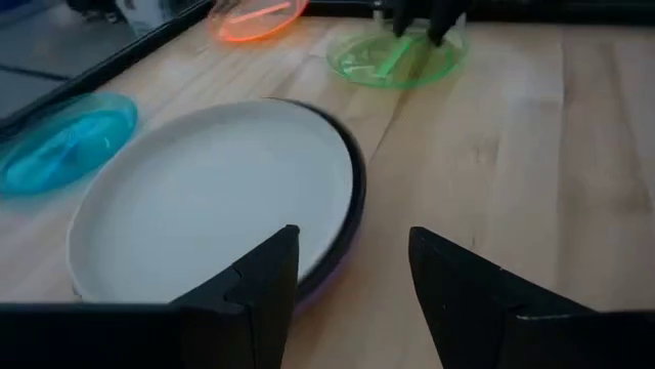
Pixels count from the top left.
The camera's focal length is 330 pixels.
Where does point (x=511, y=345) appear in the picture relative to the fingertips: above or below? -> below
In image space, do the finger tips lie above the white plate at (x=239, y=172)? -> nope
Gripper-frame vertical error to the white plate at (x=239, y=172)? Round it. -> down by 0.02 m
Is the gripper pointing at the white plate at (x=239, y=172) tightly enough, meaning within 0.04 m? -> nope
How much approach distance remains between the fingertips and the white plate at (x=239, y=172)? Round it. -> about 0.15 m
